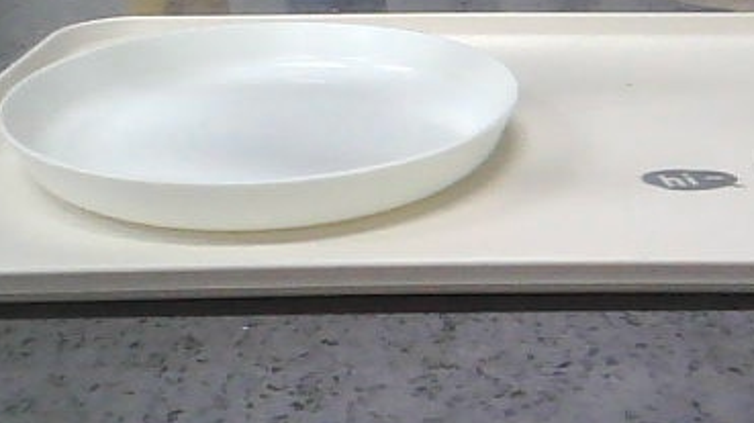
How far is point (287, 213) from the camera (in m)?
0.294
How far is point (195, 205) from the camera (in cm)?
28.8
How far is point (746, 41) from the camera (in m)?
0.501
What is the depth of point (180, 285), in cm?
26.0
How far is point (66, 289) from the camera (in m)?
0.260
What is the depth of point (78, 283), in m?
0.259
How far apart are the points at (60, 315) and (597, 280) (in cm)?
14.2
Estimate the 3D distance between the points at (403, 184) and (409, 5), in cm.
50.5
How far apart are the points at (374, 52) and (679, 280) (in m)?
0.224
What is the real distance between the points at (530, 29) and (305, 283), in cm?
27.7
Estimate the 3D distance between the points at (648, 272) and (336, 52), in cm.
23.3
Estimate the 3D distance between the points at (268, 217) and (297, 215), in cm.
0.8
